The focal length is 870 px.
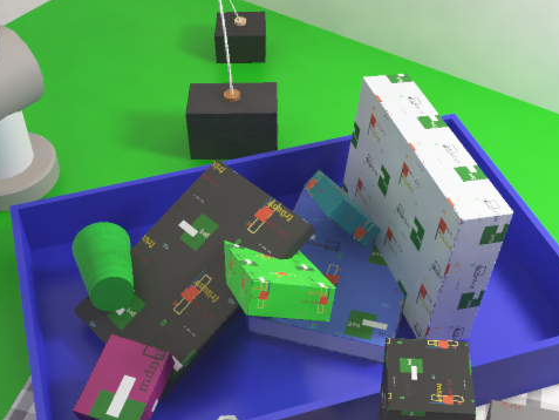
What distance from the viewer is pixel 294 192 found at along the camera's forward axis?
1.19 metres

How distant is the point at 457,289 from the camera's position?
925 millimetres

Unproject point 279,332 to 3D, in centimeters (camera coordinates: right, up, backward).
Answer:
(0.0, -14.0, -99.1)

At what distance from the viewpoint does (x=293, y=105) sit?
134.6 centimetres

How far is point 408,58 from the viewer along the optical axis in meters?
1.43

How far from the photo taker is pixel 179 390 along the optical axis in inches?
37.20

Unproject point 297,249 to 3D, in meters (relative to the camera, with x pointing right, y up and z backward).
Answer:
(0.019, -0.043, -0.949)

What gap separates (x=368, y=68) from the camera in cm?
141.7

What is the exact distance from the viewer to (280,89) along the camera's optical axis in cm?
137.8

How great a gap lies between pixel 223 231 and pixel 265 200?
2.36 inches

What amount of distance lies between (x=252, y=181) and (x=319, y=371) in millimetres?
299

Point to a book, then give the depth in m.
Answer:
(193, 268), 0.973 m

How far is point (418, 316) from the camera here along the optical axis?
972mm
